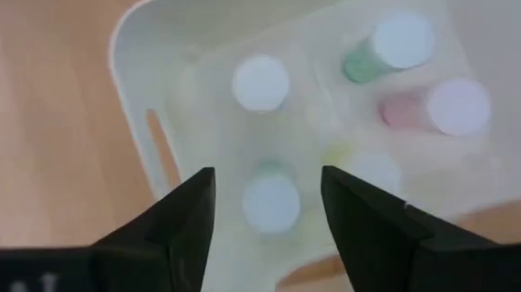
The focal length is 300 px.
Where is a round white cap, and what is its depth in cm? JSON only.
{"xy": [459, 102], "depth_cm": 13.1}
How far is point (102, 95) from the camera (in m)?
0.209
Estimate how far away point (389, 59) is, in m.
0.134
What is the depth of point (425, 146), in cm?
19.0
